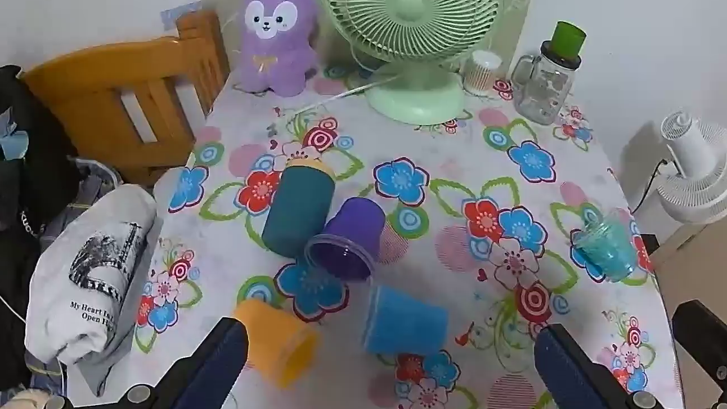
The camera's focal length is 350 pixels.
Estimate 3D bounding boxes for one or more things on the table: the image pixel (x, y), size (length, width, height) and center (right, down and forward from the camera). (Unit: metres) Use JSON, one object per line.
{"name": "blue cup", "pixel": [397, 323], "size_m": [0.077, 0.054, 0.071], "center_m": [0.040, 0.124, 0.317]}
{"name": "purple cup", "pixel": [347, 248], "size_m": [0.076, 0.074, 0.076], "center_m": [-0.016, 0.035, 0.376]}
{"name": "blue cup", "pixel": [606, 242], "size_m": [0.103, 0.069, 0.068], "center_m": [0.320, 0.052, 0.378]}

